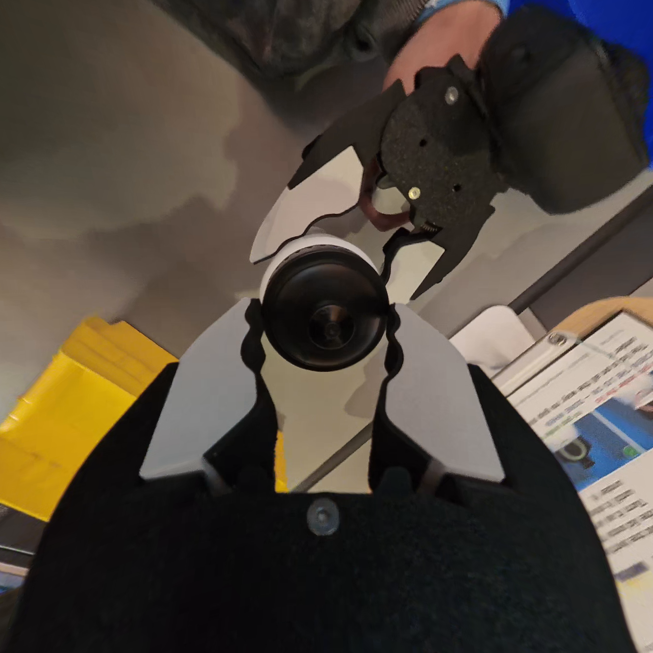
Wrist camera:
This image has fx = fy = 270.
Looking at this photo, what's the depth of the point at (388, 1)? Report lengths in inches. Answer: 6.3
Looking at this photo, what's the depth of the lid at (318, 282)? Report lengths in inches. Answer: 5.0
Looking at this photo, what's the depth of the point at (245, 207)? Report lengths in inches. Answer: 11.8
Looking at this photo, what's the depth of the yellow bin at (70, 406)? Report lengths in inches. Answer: 14.5
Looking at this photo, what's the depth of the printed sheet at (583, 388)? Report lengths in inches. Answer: 9.0
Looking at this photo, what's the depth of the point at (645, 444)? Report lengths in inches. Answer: 7.9
